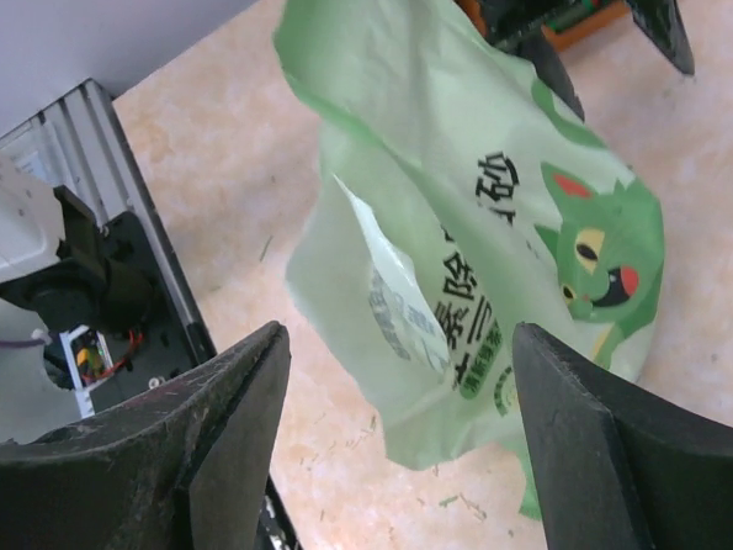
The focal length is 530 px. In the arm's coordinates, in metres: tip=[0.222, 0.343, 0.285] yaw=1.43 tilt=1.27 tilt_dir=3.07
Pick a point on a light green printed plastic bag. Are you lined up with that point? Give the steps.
Light green printed plastic bag: at (484, 226)
Where the gripper would land if lowered vertically: (464, 394)
Offset right in the image ~ 0.015 m
Offset up in the image ~ 0.087 m
Image right, in the arm's axes = (cos(yaw), sin(yaw)) = (cos(1.43), sin(1.43)) = (0.140, 0.990)
Image up, in the arm's axes = (-sin(yaw), cos(yaw)) = (-0.990, 0.140)
Move = offset right * image right + offset up * image up = 0.015 * (0.140, 0.990) + 0.087 * (-0.990, 0.140) = (-0.084, 0.027) m
Target = tip + move = (0.222, 0.343) + (-0.084, 0.027) = (0.138, 0.370) m
Distance to move = sqrt((-0.084)**2 + 0.027**2) = 0.088 m
Lined up (within 0.02 m)? 0.088 >= 0.02, so no
